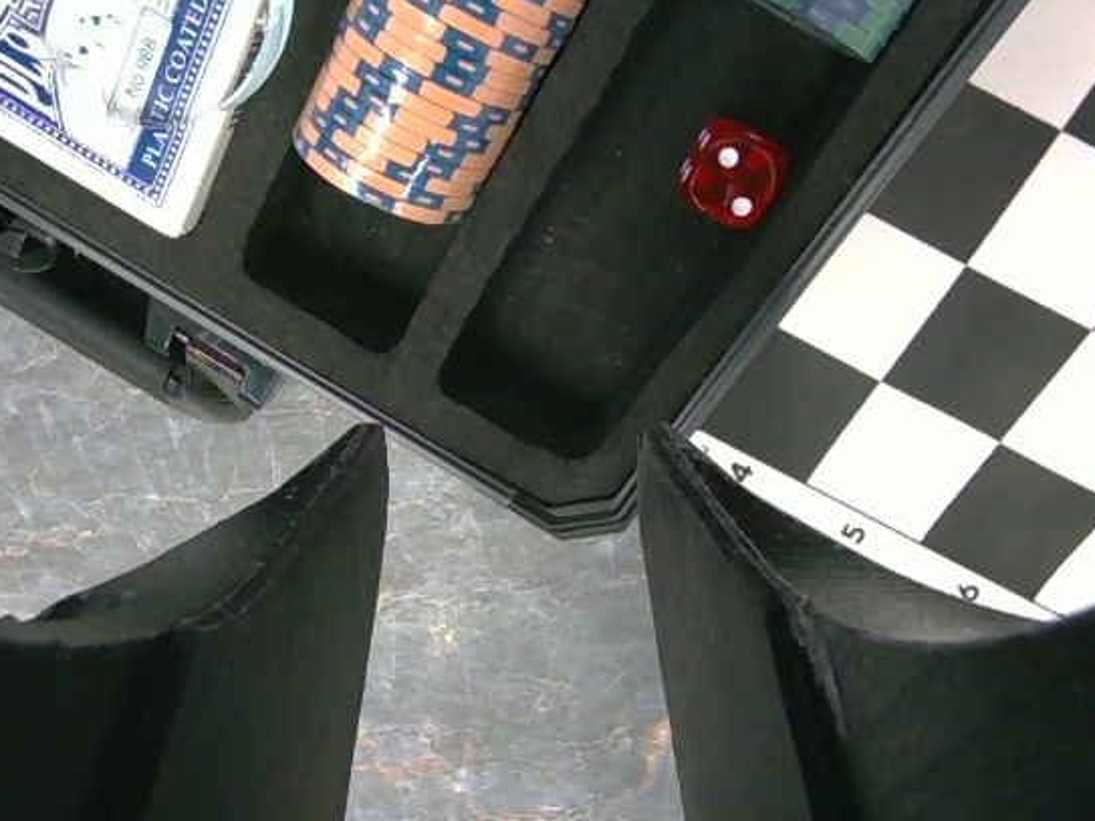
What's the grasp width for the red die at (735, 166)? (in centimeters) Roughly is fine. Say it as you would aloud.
Two centimetres
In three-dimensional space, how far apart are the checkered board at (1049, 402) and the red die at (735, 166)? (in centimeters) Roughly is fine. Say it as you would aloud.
Twelve centimetres
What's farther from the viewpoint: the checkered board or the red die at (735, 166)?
The checkered board
